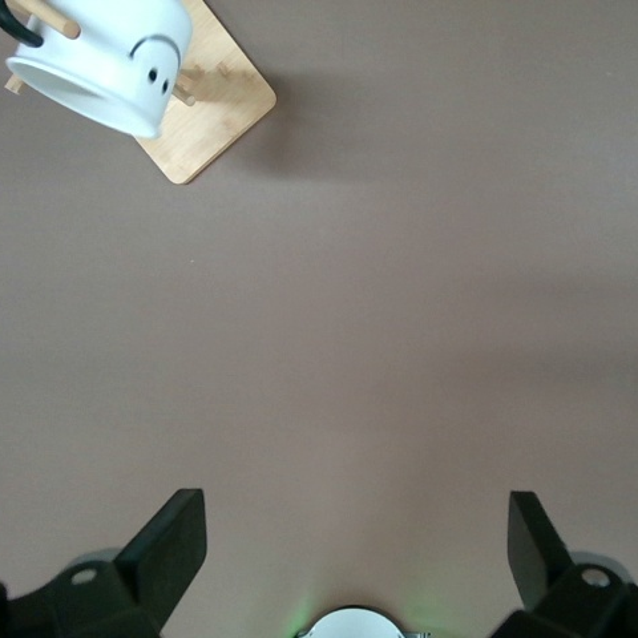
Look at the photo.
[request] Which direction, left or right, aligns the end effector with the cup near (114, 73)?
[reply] left
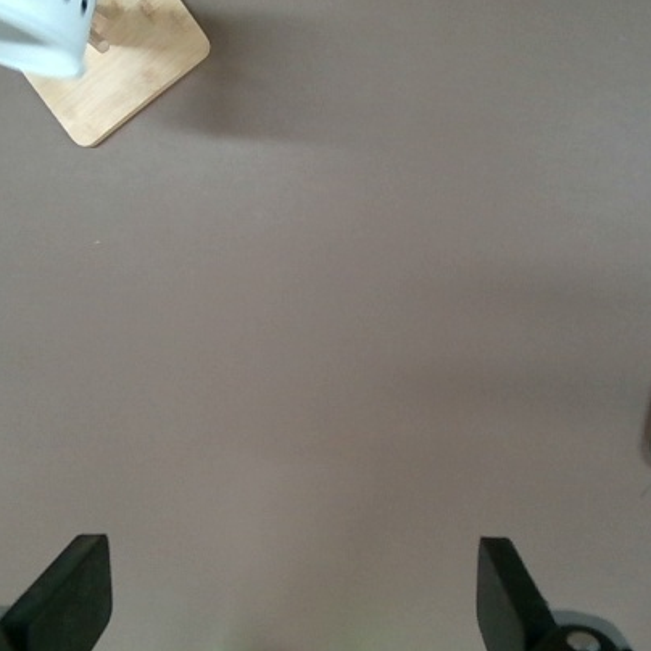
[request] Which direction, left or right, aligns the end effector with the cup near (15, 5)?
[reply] left
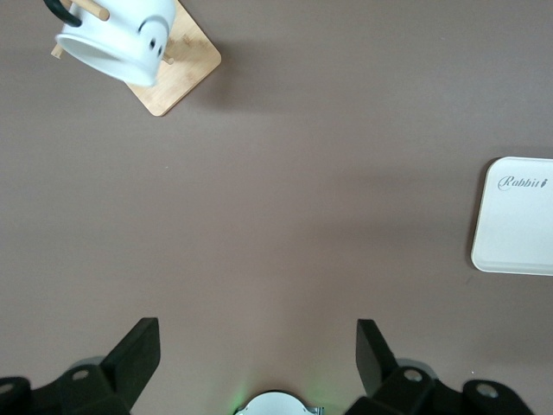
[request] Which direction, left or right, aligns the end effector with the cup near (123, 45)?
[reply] left
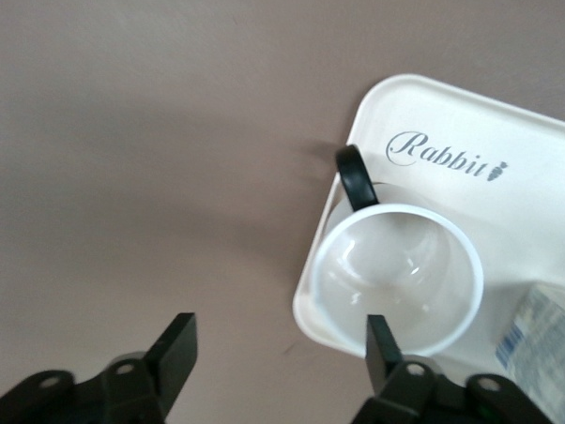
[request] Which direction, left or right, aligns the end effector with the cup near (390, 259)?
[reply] right
